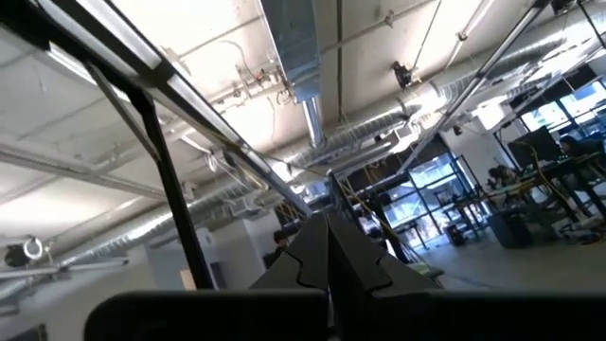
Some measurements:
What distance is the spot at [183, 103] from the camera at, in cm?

183.4 centimeters.

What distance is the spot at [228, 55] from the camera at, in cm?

270.9 centimeters.

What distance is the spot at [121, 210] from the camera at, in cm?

463.9 centimeters.

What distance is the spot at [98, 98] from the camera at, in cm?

258.5 centimeters.

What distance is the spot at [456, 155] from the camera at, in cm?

532.8 centimeters.

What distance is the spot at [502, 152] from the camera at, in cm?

506.6 centimeters.

